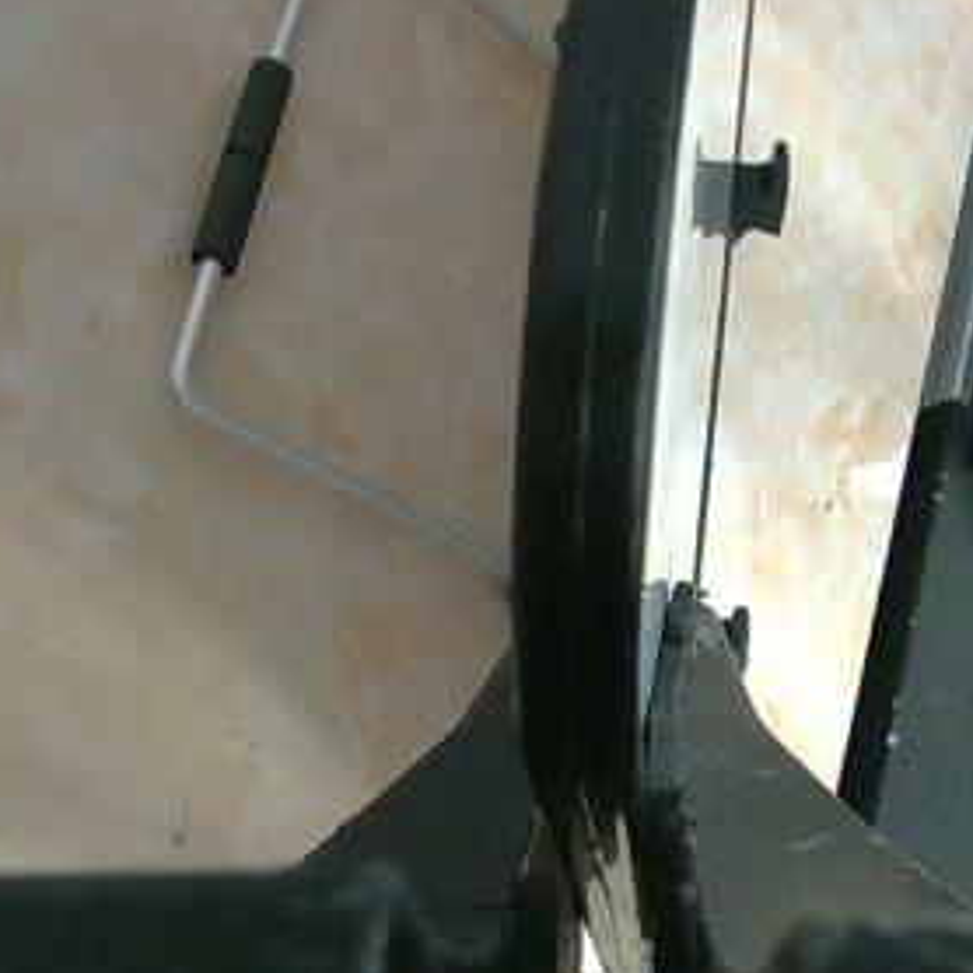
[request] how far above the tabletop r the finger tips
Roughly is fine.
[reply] 14 centimeters
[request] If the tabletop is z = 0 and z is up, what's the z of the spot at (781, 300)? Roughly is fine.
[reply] 0 centimeters
